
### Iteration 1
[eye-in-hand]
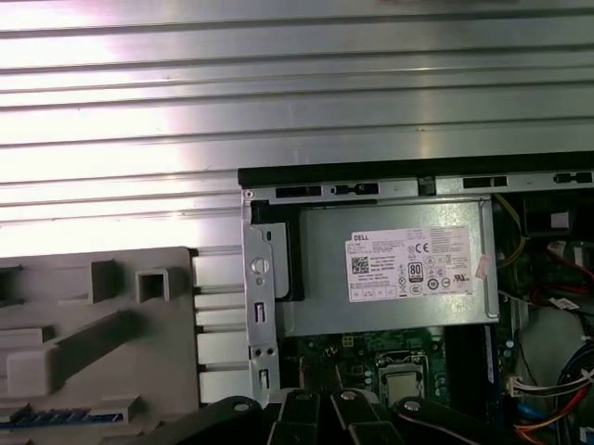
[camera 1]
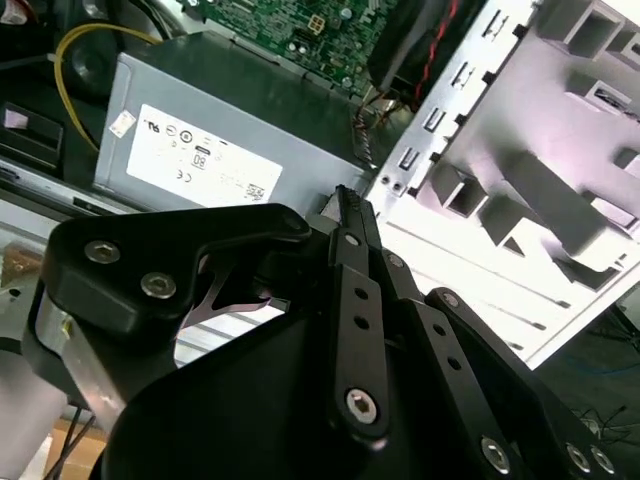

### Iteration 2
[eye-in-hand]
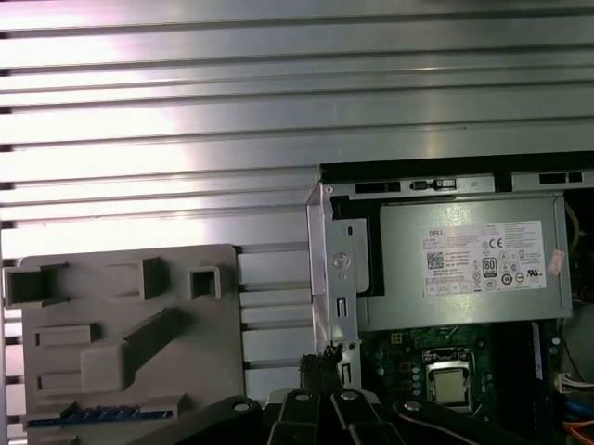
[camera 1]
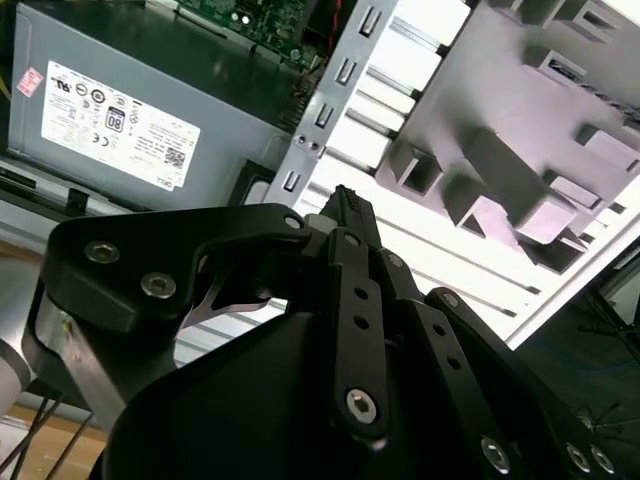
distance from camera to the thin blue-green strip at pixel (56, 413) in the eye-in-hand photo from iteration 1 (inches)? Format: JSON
{"answer_in": 14.0}
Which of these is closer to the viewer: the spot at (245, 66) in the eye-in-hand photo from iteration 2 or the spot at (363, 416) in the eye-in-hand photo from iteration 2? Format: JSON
{"answer": "spot at (363, 416) in the eye-in-hand photo from iteration 2"}
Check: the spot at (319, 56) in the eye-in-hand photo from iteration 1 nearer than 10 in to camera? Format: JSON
{"answer": false}
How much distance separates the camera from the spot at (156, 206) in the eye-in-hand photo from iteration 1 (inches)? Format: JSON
{"answer_in": 14.9}
